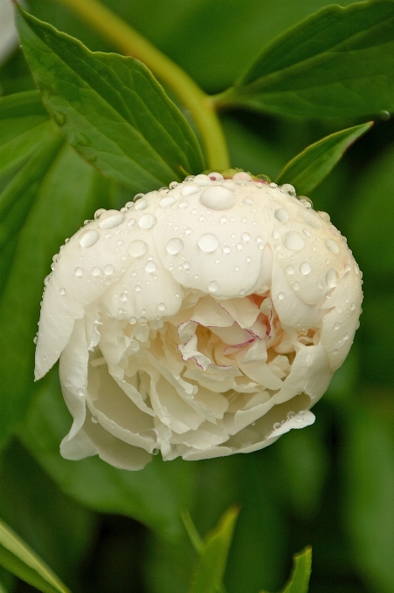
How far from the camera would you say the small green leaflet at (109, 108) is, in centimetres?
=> Estimated at 26.6 centimetres.
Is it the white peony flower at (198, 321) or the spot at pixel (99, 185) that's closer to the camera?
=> The white peony flower at (198, 321) is nearer.
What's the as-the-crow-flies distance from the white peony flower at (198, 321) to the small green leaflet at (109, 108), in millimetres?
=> Straight line: 62 millimetres.
